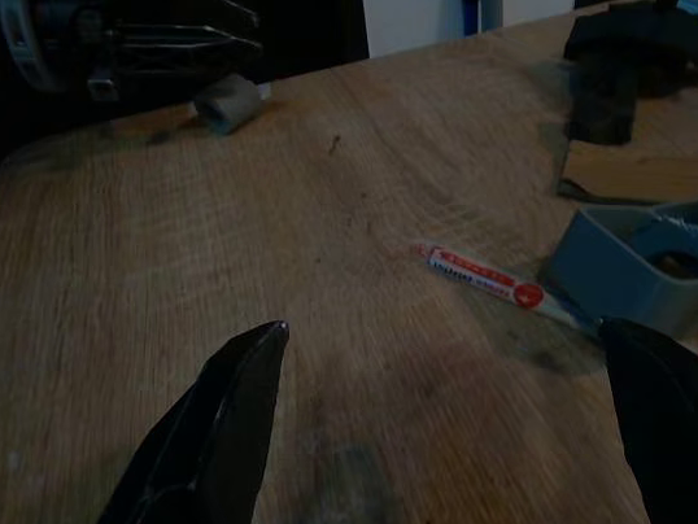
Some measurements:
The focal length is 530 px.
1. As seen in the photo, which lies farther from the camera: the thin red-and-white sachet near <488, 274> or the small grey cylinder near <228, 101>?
small grey cylinder
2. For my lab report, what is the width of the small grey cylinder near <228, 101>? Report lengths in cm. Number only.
3.9
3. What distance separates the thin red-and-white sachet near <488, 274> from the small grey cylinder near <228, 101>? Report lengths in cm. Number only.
20.3
